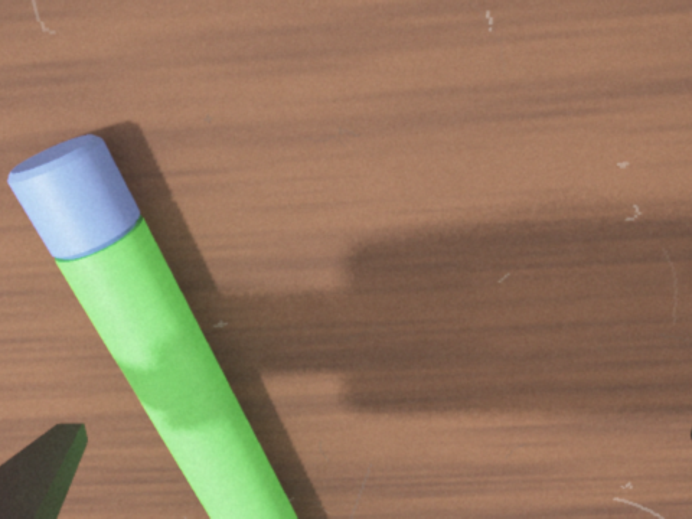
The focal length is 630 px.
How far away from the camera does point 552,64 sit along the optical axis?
0.097 meters

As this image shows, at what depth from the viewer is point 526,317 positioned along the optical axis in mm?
119

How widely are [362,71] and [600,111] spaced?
0.038 meters

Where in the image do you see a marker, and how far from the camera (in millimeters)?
[147,325], 100 millimeters

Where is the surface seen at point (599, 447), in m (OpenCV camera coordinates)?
(0.052, 0.039, 0.134)

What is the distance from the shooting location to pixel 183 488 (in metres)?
0.137

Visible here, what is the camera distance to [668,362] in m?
0.124

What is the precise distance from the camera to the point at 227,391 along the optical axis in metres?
0.115

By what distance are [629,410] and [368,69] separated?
0.086 meters

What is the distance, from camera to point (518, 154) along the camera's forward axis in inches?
4.09

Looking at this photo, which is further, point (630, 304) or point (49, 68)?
point (630, 304)

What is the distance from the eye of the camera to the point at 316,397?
0.126 metres

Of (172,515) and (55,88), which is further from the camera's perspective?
(172,515)

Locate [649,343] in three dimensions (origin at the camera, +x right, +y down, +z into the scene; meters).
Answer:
(0.057, 0.016, 0.122)

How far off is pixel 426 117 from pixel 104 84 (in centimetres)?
5.1

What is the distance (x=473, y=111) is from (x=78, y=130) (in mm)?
63

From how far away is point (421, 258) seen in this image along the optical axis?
112mm

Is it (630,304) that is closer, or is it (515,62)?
(515,62)
